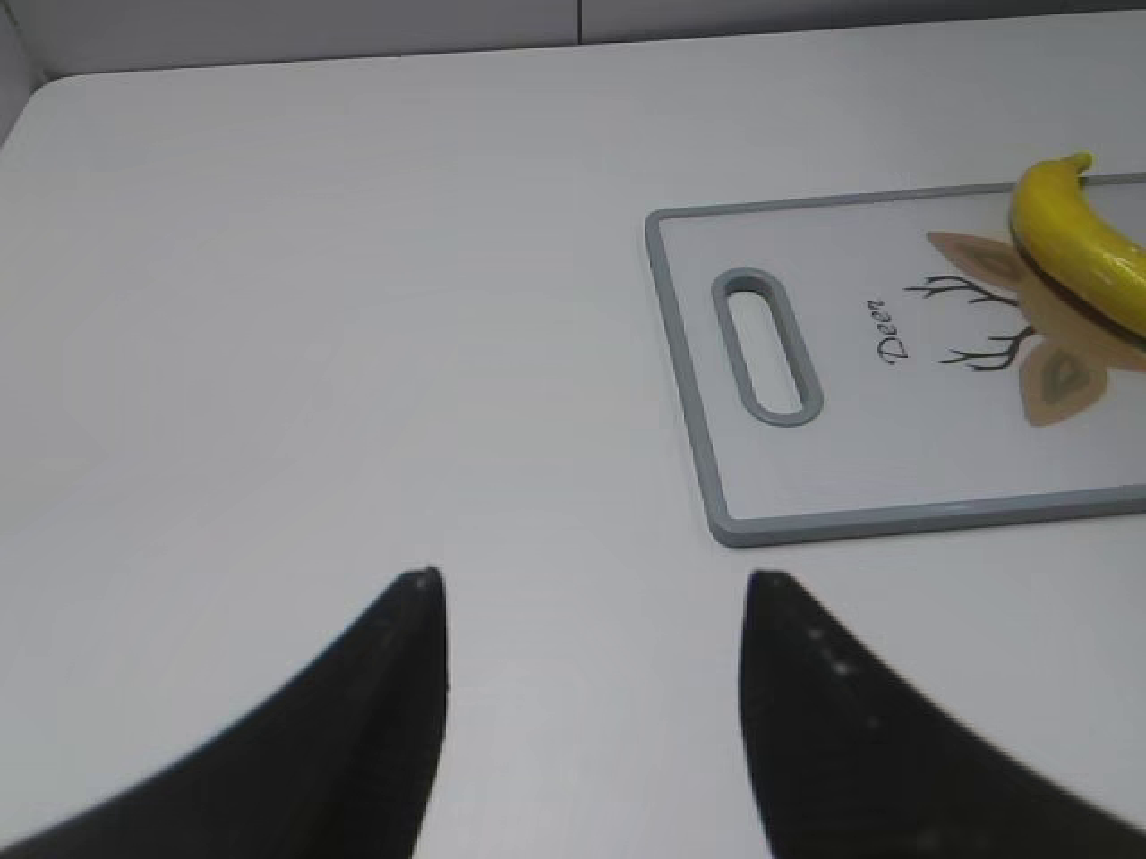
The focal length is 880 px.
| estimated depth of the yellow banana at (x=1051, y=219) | 47.0 centimetres |
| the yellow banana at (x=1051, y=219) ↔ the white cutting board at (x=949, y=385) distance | 11.8 centimetres |
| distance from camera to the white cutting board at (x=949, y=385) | 43.4 centimetres |
